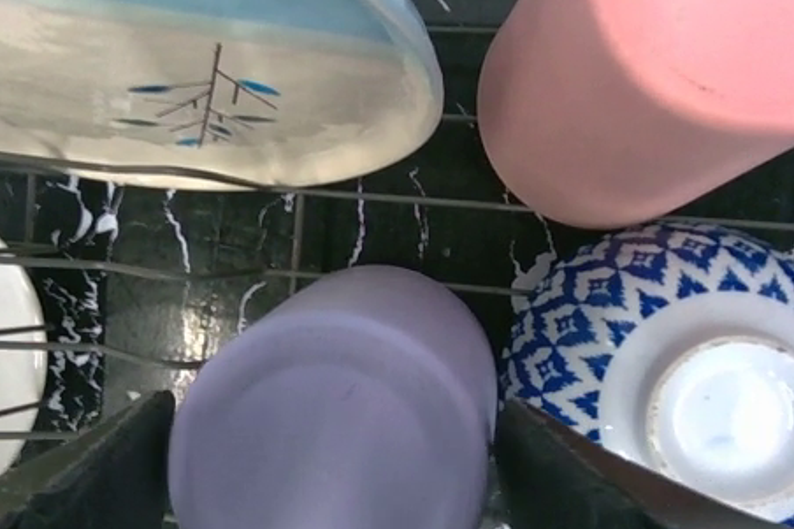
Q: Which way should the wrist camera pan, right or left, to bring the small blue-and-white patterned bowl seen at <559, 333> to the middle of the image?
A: Right
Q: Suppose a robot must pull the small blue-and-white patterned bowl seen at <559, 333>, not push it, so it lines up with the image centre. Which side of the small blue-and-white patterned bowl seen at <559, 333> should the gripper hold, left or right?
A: Left
